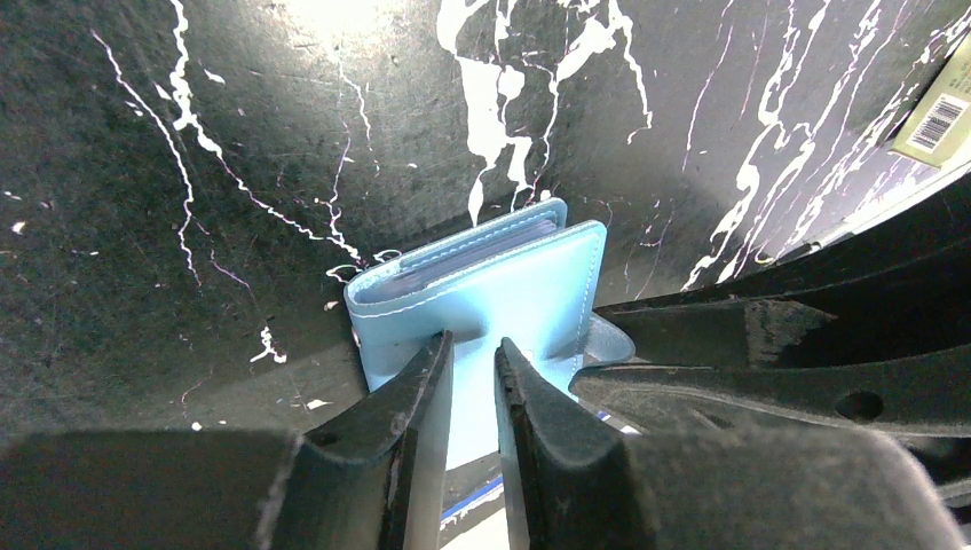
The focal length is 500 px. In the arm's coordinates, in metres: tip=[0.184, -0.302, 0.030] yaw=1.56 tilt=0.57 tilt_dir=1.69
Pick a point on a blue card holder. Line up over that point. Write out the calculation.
Blue card holder: at (500, 281)
Going straight down, the gripper lands at: (467, 336)
Offset right in the picture ≈ 0.011 m
Offset up in the picture ≈ 0.019 m
Picture right, in the arm's axes = (cos(yaw), sin(yaw)) = (cos(1.56), sin(1.56)) = (0.011, 1.000)
Picture up, in the arm's axes = (-sin(yaw), cos(yaw)) = (-1.000, 0.011)
Move = offset right * picture right + offset up * picture up = 0.011 * (0.011, 1.000) + 0.019 * (-1.000, 0.011) = (-0.019, 0.011) m
Goal = tip + move = (0.184, -0.302) + (-0.019, 0.011) = (0.165, -0.291) m
Length of the move = sqrt((-0.019)^2 + 0.011^2) = 0.022 m
Already lined up (within 0.02 m)? 0.022 >= 0.02, so no
